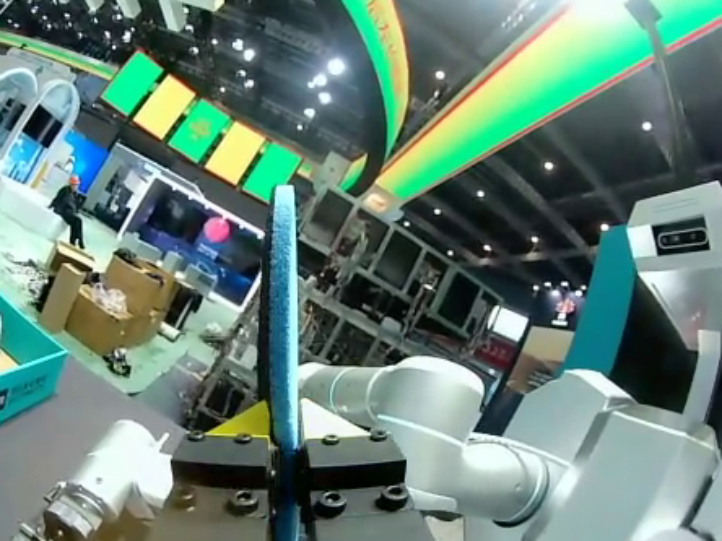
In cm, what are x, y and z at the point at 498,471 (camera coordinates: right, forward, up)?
(19.0, 36.8, -25.6)

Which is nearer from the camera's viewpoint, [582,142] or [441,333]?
[441,333]

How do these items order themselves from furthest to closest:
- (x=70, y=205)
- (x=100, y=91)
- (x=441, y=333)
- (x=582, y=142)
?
(x=100, y=91)
(x=582, y=142)
(x=70, y=205)
(x=441, y=333)

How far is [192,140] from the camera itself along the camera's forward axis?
6210mm

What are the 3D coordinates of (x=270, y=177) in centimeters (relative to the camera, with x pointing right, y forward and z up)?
(-180.9, 671.7, 191.5)

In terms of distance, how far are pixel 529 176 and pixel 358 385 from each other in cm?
647.1

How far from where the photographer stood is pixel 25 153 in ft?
11.000

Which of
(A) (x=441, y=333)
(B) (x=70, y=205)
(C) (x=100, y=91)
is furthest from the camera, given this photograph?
(C) (x=100, y=91)

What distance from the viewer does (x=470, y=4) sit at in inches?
131.62

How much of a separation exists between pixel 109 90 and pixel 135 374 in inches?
252.09

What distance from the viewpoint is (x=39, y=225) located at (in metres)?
3.387

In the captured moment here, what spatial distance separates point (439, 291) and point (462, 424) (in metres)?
2.337

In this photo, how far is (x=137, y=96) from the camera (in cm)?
542.2

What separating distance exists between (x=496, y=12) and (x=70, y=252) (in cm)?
594.8

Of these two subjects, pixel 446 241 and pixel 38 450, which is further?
pixel 446 241

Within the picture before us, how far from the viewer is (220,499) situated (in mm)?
65

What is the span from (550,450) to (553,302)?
314.90 inches

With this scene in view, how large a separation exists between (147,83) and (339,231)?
6.411 meters

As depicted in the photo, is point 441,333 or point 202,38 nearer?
point 441,333

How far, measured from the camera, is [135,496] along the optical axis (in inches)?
14.21

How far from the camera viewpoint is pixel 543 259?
23.218 ft

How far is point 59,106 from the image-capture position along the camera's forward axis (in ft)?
11.972

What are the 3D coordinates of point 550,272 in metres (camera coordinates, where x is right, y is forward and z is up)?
(4.508, 7.261, -0.020)
